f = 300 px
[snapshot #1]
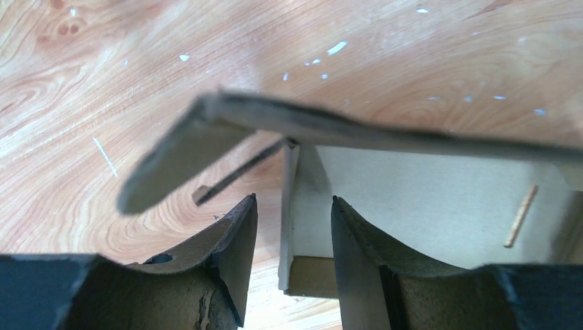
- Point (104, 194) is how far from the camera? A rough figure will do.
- 7 inches
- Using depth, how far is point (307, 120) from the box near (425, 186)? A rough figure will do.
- 3 inches
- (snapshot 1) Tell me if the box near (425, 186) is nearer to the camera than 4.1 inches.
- nope
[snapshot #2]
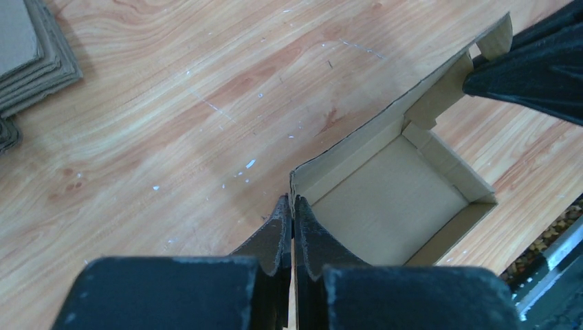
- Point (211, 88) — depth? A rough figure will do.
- 9 inches
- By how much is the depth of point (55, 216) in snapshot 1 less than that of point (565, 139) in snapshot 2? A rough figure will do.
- 5 inches
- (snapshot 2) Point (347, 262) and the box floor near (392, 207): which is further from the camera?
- the box floor near (392, 207)
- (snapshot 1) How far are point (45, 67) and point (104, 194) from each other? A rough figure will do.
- 3 inches
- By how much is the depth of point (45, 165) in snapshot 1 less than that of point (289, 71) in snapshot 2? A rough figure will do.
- 3 inches
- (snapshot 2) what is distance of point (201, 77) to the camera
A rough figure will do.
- 9 inches
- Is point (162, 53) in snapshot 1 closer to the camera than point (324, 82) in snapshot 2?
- yep
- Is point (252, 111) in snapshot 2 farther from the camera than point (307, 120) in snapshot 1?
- yep
